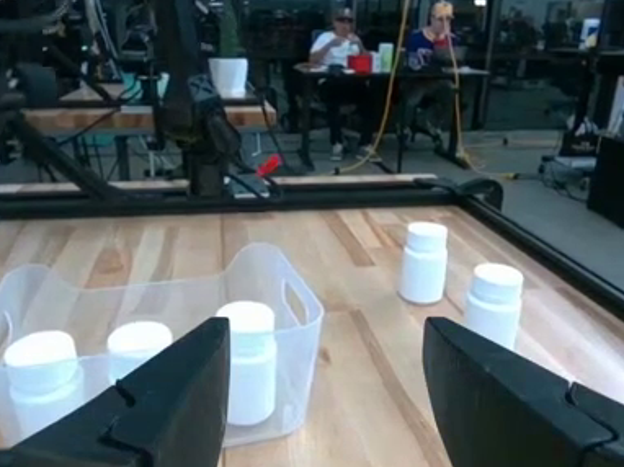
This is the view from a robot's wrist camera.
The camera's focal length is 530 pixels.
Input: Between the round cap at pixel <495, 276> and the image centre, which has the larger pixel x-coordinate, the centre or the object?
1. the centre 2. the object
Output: 2
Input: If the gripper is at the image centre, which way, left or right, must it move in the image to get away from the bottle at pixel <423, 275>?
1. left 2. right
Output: 1
